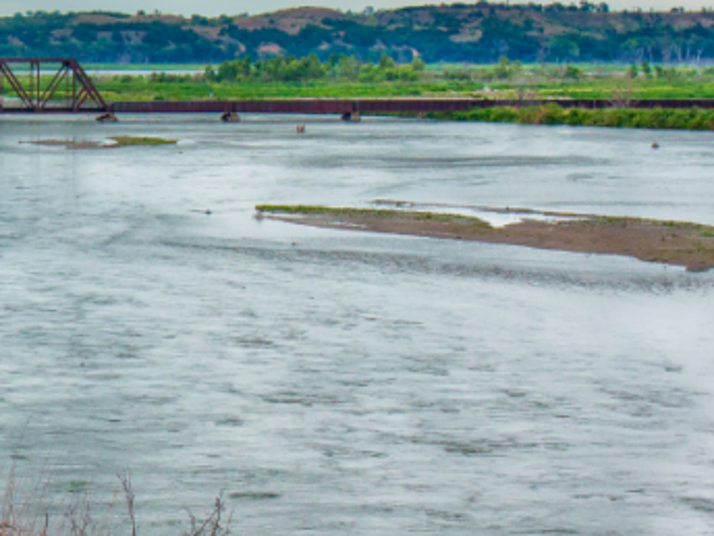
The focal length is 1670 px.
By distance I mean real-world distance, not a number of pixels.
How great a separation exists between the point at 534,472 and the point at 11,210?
169 feet

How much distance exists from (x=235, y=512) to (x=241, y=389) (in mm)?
9938

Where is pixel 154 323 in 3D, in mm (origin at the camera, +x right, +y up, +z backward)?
(-5320, -1471, -43987)

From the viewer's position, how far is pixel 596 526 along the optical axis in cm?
2611

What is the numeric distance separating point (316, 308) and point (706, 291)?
12.6 meters

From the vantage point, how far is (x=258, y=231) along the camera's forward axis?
2598 inches

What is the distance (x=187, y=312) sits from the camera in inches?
1808

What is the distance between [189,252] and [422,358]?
72.2 ft

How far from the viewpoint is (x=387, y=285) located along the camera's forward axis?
51535mm

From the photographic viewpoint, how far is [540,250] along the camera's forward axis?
61184mm

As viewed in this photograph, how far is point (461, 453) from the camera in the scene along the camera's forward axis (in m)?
30.2

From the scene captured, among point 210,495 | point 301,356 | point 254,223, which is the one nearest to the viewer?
point 210,495

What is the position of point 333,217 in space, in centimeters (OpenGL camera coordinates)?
(-103, 214, -7078)

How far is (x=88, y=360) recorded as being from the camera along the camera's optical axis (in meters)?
38.2

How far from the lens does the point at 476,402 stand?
34723 mm

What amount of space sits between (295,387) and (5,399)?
6258 mm

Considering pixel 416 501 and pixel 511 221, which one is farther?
pixel 511 221

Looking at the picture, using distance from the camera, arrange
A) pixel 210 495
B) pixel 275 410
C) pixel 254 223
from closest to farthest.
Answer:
pixel 210 495, pixel 275 410, pixel 254 223

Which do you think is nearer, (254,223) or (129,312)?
(129,312)

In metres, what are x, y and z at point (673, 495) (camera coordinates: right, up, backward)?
(4.95, -3.59, -28.12)

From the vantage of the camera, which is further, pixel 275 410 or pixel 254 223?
pixel 254 223

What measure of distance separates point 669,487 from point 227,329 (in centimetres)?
1684

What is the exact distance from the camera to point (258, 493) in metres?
26.8
